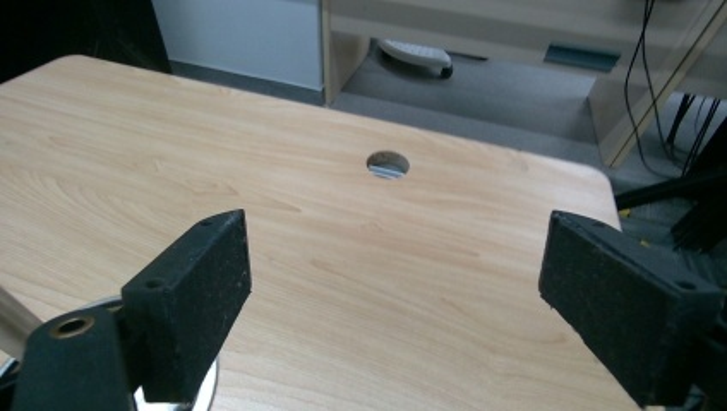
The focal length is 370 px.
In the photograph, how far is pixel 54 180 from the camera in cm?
38.7

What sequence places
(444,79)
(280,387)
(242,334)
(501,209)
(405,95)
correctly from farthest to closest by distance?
(444,79), (405,95), (501,209), (242,334), (280,387)

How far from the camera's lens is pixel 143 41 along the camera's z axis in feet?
4.554

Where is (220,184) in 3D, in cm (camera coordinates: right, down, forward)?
(-15.1, -2.2, 39.5)

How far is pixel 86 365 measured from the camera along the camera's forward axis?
0.051 metres

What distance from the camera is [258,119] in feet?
1.587

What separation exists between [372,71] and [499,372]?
5.776 ft

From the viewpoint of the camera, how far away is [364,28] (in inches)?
53.18

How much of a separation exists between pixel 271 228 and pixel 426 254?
147mm

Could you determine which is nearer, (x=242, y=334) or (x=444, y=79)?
(x=242, y=334)

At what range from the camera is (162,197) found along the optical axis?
14.82 inches

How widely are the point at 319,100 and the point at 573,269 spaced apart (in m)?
1.585

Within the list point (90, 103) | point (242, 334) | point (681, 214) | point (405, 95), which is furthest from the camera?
point (405, 95)

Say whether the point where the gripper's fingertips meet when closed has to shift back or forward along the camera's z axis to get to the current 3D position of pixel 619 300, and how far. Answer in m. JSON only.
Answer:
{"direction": "back", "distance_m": 0.039}

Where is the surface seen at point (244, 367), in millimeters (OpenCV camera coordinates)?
(-84, 115, 262)

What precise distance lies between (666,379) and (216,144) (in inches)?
17.77

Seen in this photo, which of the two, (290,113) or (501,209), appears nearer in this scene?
(501,209)

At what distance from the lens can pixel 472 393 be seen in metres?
0.257

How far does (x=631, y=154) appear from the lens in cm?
149.5

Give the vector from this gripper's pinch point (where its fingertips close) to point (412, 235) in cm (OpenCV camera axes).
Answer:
(3.8, 2.3, 24.4)

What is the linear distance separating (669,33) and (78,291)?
1524 millimetres

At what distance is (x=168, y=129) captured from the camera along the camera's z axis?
1.506 ft

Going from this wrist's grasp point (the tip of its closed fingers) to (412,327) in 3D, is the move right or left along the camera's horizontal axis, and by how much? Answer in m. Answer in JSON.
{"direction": "right", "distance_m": 0.030}

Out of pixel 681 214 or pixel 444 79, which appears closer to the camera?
pixel 681 214

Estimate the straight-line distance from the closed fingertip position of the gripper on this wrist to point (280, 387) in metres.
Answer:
0.196

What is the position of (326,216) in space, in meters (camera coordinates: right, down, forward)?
(-0.036, 0.011, 0.369)

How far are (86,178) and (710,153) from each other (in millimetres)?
1756
